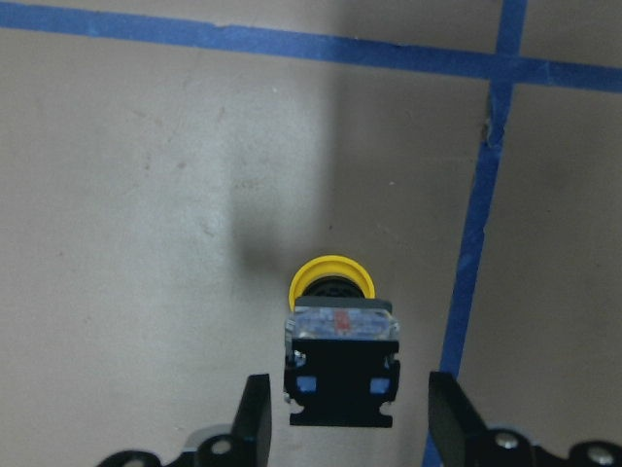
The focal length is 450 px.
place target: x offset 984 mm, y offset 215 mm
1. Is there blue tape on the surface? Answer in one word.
Yes
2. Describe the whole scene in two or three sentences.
The camera looks down at a plain grey surface crossed by two strips of blue tape that meet near the upper right. A small part with a yellow ring, a clear section and a black end lies near the middle. Two black gripper fingers reach in from the bottom, one on each side of it.
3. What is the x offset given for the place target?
The x offset for the place target is 984 mm.
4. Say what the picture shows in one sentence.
A small black and clear device with a round yellow rim sits on a grey surface marked with strips of tape, between two dark gripper fingers.
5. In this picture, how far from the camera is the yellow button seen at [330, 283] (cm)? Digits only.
18.6
